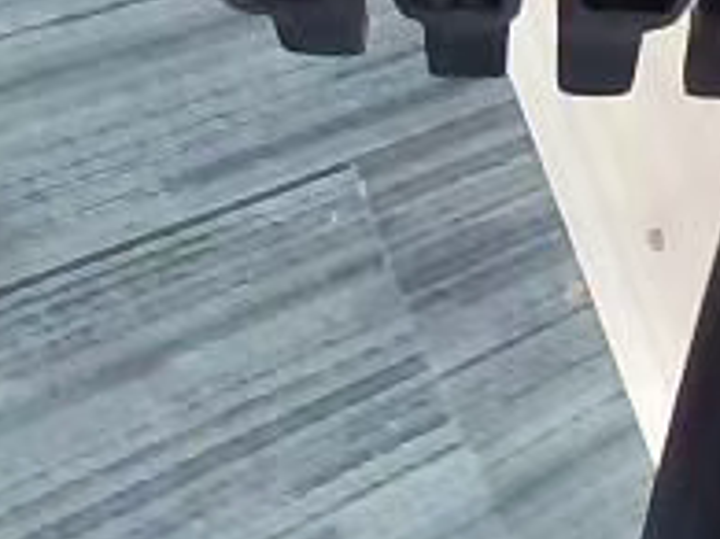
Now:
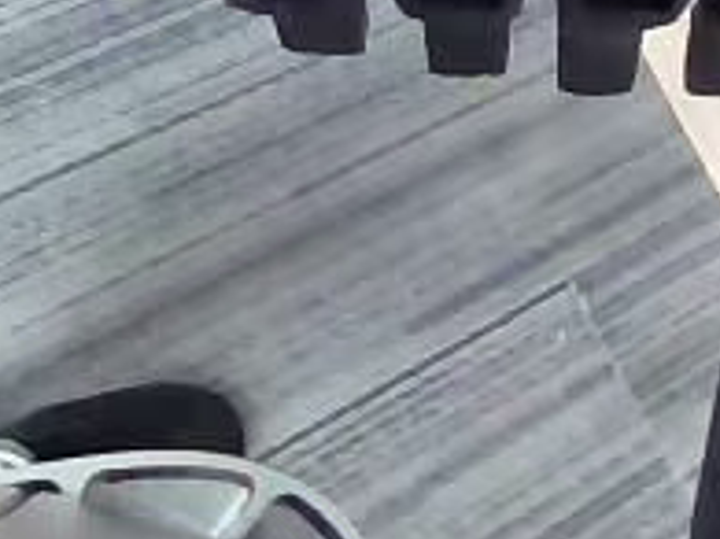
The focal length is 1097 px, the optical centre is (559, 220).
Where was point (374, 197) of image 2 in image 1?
[148, 41]
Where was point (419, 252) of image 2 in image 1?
[190, 107]
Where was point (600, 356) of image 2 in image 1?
[371, 244]
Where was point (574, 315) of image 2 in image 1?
[349, 199]
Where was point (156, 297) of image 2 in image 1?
out of view
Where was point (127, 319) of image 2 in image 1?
out of view
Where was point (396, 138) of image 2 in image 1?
out of view
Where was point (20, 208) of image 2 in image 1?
out of view
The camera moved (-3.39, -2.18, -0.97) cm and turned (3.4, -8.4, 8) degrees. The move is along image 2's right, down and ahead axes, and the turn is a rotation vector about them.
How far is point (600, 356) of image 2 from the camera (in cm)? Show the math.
In image 1: (371, 244)
Lens distortion: small
Corrected for the turn = (371, 244) rotated by (-3.4, 8.4, -8) degrees = (542, 323)
Parallax in x = 542 − 600 = -58 px
Pixels from centre = 542 − 559 = -17 px
Depth = (focal length × move right − pixels from centre × move ahead) ÷ parallax = (1097 × (-3.39) − (-17) × (-0.97)) ÷ (-58) = (-3718.83 − 16.49) ÷ (-58) = -3735.32 ÷ (-58) = 64.4 cm
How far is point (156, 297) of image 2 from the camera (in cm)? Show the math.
In image 1: out of view, so can't triangulate
Depth ≈ 57.9 cm
